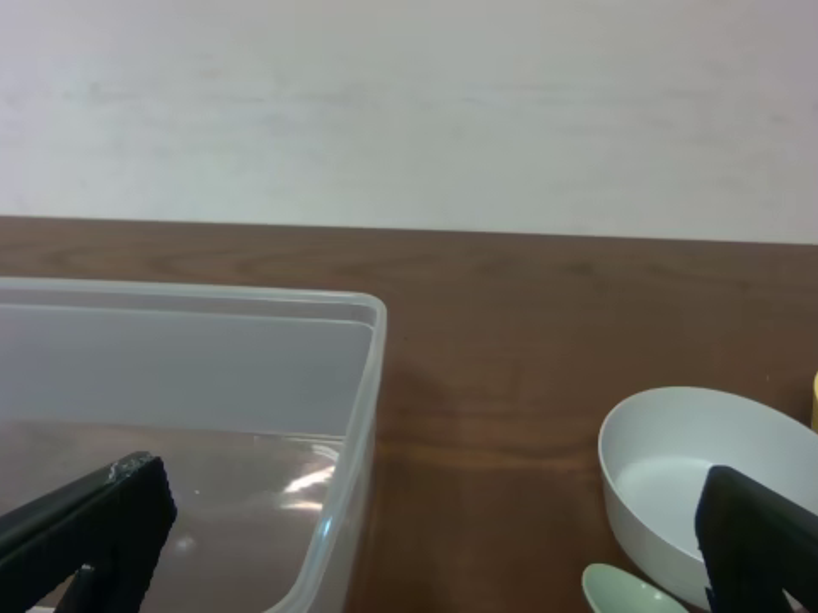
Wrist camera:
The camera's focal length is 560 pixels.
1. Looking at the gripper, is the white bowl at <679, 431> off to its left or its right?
Going by the photo, right.
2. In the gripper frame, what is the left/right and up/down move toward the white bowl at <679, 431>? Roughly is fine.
It's 14 centimetres right and 13 centimetres down in the gripper's frame.
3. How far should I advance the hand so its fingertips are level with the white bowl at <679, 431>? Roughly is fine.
19 centimetres.
